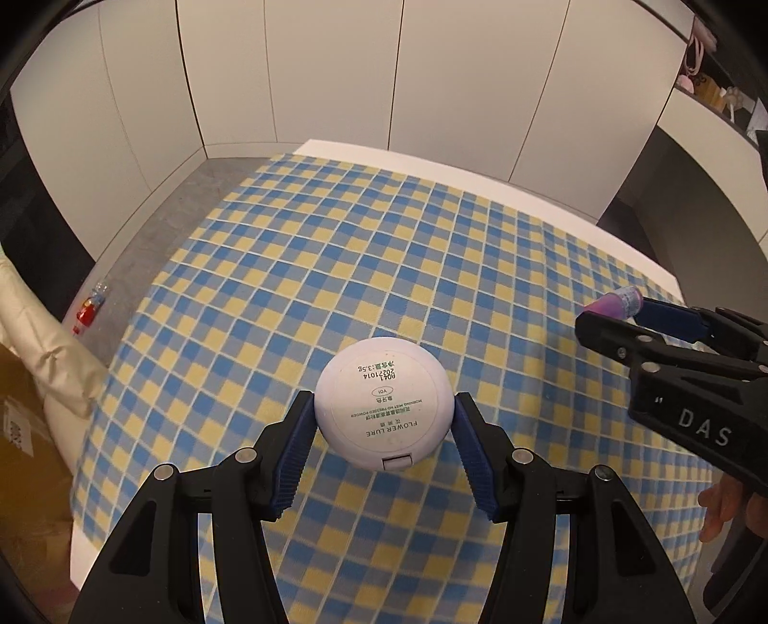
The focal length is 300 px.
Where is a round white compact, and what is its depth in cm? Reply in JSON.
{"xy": [385, 395], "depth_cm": 10.9}
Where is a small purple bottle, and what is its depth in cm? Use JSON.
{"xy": [619, 304], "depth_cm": 12.9}
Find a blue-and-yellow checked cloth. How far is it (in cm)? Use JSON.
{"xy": [321, 256], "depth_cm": 21.3}
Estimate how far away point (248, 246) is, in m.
0.215
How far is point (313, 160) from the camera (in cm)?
28.4
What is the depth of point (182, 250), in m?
0.211
